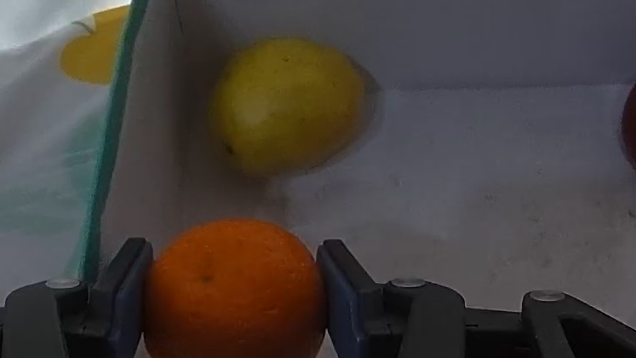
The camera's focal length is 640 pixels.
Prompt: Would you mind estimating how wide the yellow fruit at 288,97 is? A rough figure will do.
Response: approximately 6 cm

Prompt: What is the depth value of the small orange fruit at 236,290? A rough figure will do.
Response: approximately 12 cm

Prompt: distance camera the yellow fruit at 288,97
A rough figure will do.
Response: approximately 25 cm

